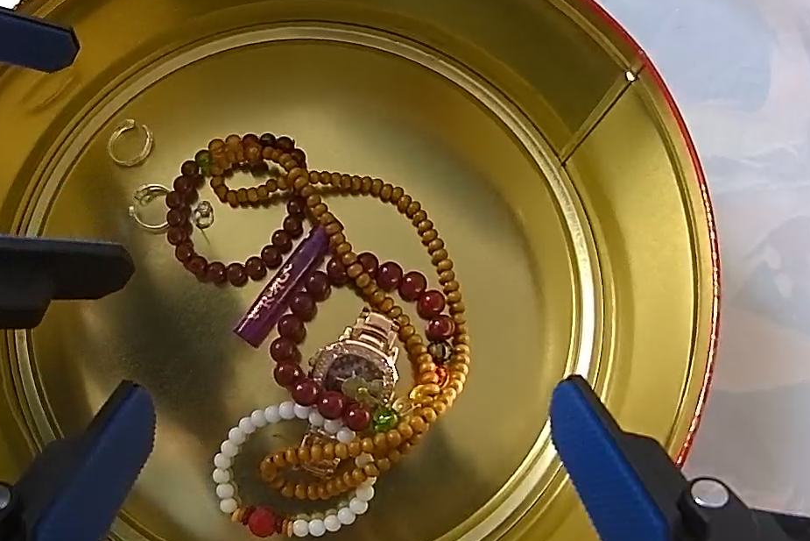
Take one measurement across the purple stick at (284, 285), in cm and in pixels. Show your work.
Physical size: about 5.2 cm
Opposite edges: (244, 340), (324, 231)
Apparent size = sqrt((324 - 244)^2 + (340 - 231)^2) = 135 px
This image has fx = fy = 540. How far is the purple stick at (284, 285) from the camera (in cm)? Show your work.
Distance = focal length * physical size / apparent size = 540 * 5.2 / 135 = 20.8 cm
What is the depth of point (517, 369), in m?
0.203
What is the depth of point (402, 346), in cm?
19.8
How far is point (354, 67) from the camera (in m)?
0.246
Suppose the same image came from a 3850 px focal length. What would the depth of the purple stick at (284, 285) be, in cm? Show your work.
Distance = focal length * physical size / apparent size = 3850 * 5.2 / 135 = 148.3 cm
